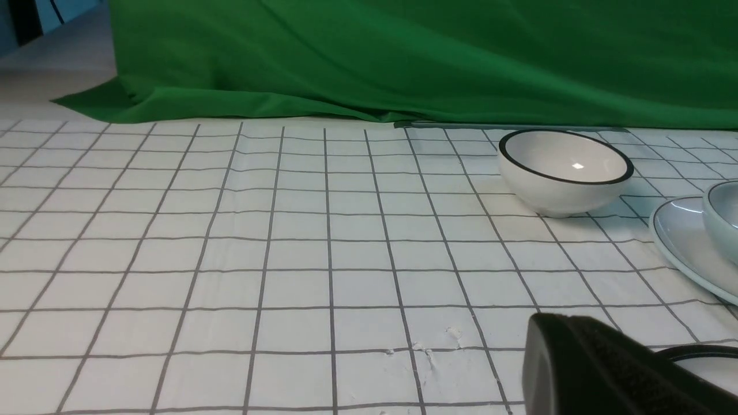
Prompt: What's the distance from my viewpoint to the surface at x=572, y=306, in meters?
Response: 0.368 meters

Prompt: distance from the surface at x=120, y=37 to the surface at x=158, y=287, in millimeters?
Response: 381 millimeters

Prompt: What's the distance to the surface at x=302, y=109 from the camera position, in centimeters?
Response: 64.0 centimeters

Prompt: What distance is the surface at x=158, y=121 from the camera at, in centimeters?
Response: 60.5 centimeters

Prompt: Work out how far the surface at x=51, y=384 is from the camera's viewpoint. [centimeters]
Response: 28.7 centimeters

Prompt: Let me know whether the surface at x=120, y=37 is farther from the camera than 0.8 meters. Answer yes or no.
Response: no

